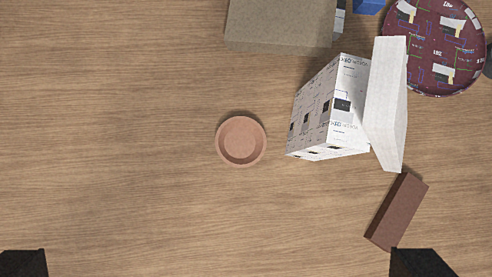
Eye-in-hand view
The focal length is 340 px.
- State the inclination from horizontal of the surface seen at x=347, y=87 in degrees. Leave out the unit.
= 0
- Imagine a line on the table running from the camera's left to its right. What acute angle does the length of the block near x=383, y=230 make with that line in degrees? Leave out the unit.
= 56
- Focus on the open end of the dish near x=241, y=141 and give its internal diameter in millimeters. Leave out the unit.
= 58
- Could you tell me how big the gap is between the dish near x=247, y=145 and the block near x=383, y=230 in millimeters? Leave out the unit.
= 176
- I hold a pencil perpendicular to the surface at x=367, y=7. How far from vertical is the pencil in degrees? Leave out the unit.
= 90
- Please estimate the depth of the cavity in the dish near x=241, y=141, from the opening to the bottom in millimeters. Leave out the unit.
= 13
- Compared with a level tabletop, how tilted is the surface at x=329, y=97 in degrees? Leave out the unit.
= 90
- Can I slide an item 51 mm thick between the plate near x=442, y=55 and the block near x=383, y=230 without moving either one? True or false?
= True.
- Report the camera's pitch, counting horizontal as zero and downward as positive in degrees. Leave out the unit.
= 80
